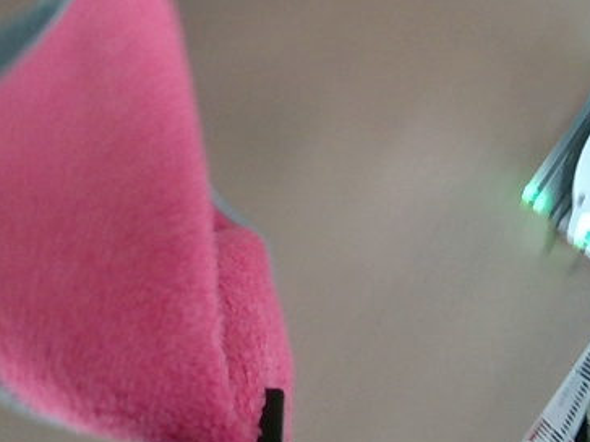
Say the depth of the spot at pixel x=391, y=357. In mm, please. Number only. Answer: 564
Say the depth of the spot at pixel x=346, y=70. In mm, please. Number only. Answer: 419
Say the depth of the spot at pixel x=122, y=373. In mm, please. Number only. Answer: 138
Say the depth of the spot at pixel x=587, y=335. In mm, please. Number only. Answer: 721
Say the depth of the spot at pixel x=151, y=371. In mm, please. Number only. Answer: 137
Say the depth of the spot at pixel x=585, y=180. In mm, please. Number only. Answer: 570
